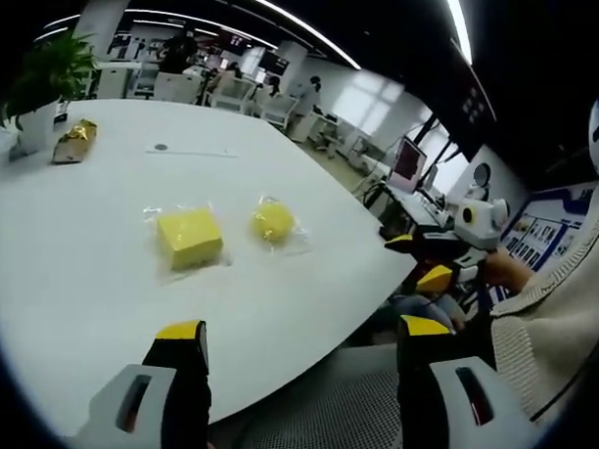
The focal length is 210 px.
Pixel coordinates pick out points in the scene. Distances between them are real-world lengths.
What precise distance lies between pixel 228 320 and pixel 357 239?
43.1 centimetres

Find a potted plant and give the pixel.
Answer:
(46, 79)

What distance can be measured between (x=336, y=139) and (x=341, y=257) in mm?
4516

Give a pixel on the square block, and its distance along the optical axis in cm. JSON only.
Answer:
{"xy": [190, 236], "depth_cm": 26.0}

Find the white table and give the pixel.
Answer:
(103,285)

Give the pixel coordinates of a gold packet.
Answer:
(75, 140)

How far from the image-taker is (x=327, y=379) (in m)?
0.230

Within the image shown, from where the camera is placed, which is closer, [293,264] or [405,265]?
[293,264]

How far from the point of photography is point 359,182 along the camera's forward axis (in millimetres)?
4050

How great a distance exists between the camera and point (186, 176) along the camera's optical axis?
41.6 centimetres

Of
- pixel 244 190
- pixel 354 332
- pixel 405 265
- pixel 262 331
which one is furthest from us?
pixel 405 265

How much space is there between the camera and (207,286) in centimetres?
26.2

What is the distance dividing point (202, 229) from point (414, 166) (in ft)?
3.334

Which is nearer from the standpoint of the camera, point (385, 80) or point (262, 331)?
point (262, 331)

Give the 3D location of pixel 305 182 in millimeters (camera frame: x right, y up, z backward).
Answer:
(22, 145, -704)

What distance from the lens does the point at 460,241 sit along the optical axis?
250mm

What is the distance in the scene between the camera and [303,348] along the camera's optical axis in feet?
0.838

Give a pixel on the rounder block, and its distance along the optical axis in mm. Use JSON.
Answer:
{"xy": [273, 223], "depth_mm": 382}

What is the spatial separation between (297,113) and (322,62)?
3.441 m

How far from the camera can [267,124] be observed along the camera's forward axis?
1.158 metres

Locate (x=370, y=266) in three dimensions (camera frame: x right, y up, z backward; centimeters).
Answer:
(17.9, -10.6, -49.6)

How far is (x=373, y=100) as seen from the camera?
4.309 meters

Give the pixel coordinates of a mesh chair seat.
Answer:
[318, 412]
